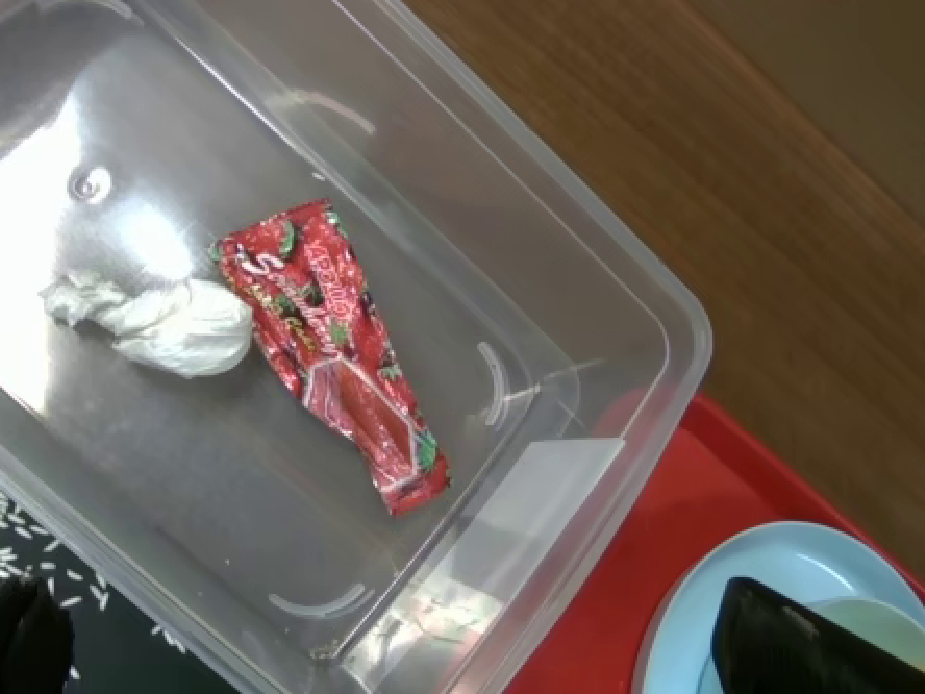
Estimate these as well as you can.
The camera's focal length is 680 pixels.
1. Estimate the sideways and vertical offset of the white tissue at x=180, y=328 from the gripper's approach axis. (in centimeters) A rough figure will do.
Left 8 cm; down 2 cm.
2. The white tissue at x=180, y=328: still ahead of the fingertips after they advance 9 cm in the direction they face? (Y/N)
Y.
